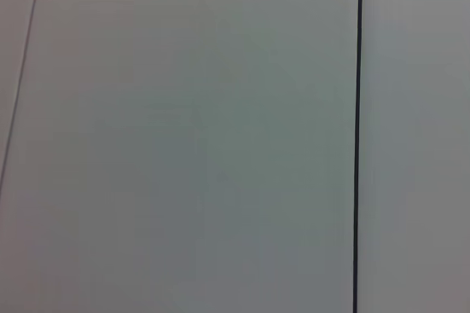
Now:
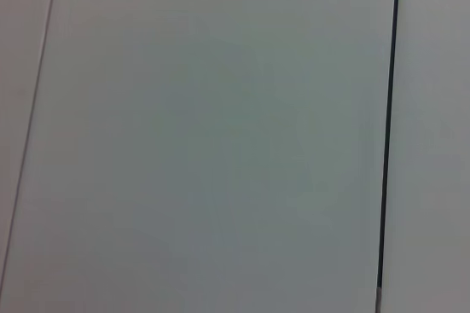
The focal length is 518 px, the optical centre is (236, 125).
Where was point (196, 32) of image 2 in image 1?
[167, 86]
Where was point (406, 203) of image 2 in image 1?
[376, 253]
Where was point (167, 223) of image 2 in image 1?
[139, 279]
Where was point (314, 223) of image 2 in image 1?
[286, 276]
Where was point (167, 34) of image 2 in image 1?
[139, 88]
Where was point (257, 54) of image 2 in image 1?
[227, 107]
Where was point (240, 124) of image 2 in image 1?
[212, 177]
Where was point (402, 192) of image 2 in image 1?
[371, 242]
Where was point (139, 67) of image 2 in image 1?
[111, 121]
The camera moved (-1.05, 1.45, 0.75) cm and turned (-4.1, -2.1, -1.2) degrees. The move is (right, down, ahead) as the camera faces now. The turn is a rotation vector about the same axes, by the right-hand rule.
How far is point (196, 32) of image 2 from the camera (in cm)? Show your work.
In image 1: (167, 86)
Lens distortion: small
With the camera's turn undone = (167, 86) rotated by (4.1, 2.1, 1.2) degrees = (187, 47)
Disparity in y = 47 - 32 = 15 px
Pixels from centre = 47 - 125 = -78 px
Depth = (focal length * move down - pixels from centre * move ahead) / disparity = (518 * 1.45 - (-78) * 0.75) / 15 = (751.1 - (-58.5)) / 15 = 809.6 / 15 = 54.0 cm
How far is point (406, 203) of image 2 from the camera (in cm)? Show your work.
In image 1: (376, 253)
Lens distortion: small
With the camera's turn undone = (376, 253) rotated by (4.1, 2.1, 1.2) degrees = (392, 218)
Disparity in y = 218 - 203 = 15 px
Pixels from centre = 218 - 125 = 93 px
Depth = (focal length * move down - pixels from centre * move ahead) / disparity = (518 * 1.45 - 93 * 0.75) / 15 = (751.1 - 69.75) / 15 = 681.35 / 15 = 45.4 cm
